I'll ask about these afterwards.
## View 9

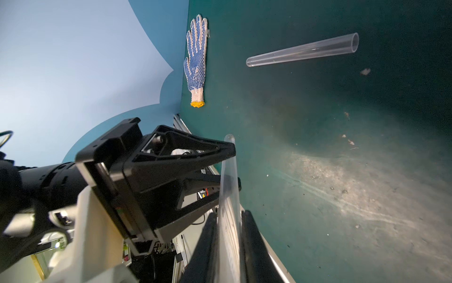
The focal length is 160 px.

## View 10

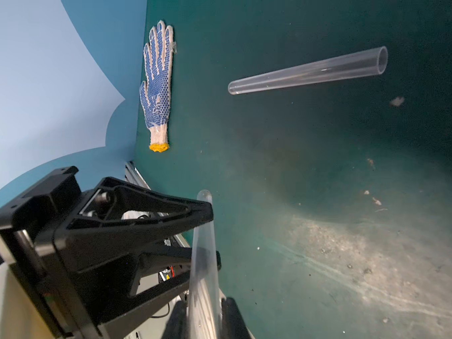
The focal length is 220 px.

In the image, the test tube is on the right.
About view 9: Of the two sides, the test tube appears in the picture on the right.
